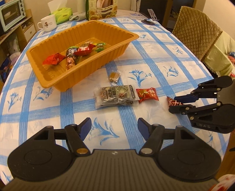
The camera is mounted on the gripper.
[request] Nearer to camera: the dark snack packet at (116,96), or the point at (137,51)?
[reply] the dark snack packet at (116,96)
[request] Is the point at (65,20) at less than 96 centimetres from the camera? True or false?
[reply] true
[request] How far off is the point at (185,170) from whoever took this picture in cm? Roughly is fine. Spell it out.
[reply] four centimetres
[request] distance from camera to the point at (185,16) in cm? Roughly is fine. Spell it out.
[reply] sixty-two centimetres
[request] So how far away from us is the point at (133,135) in this picture in cm? Roughly is fine. Spell it out.
[reply] nineteen centimetres
[request] How far away from the viewer does the point at (66,109) sit in cm? Roughly is fine. Spell it out.
[reply] twenty-one centimetres
